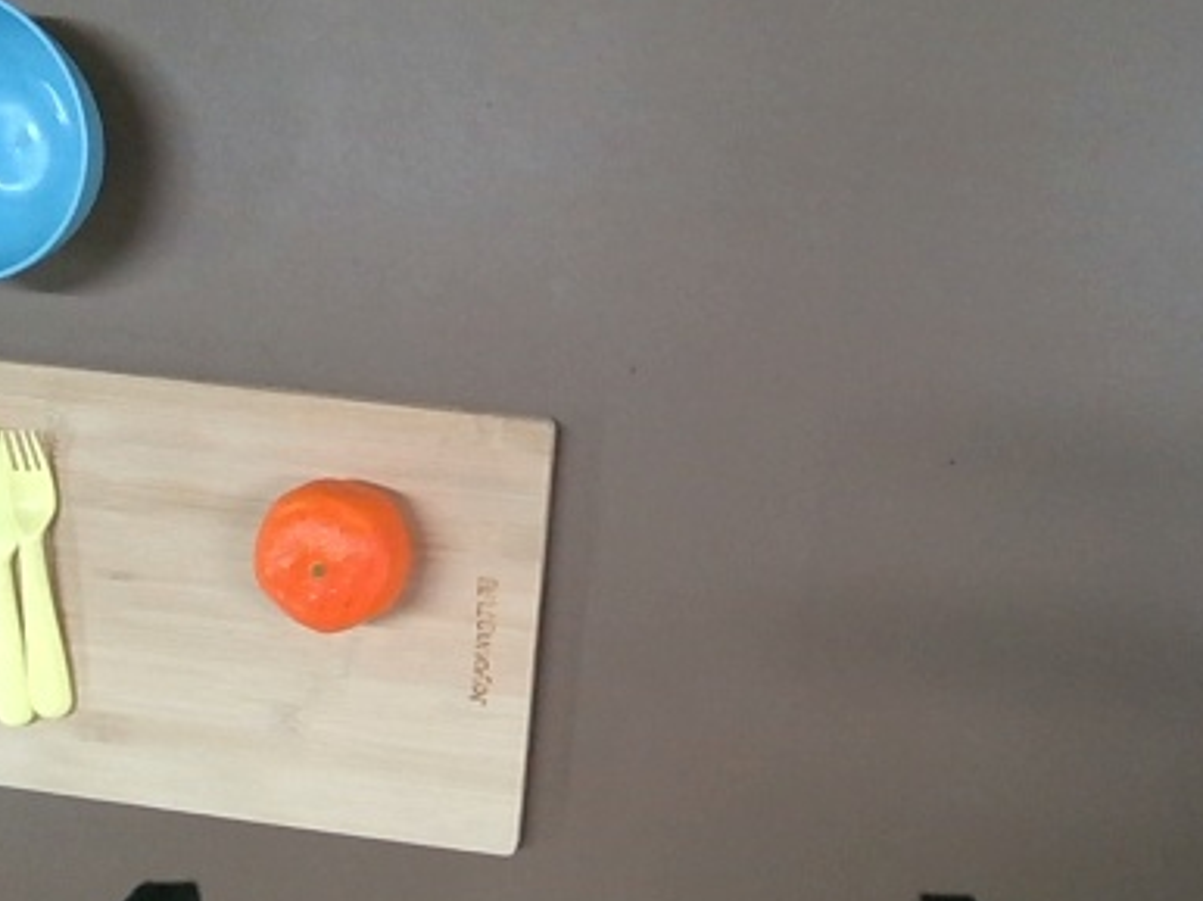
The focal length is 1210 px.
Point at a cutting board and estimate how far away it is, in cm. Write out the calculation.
Pixel: (222, 709)
Opposite edges: (201, 810), (245, 389)
Span in pixels = √((245 - 201)² + (810 - 389)²) = 423 px
Real span ≈ 23.6 cm
Depth = focal length × real span / span in pixels = 1210 × 23.6 / 423 = 67.5 cm
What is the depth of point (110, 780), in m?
0.665
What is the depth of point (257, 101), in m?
0.597
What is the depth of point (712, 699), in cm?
64.2
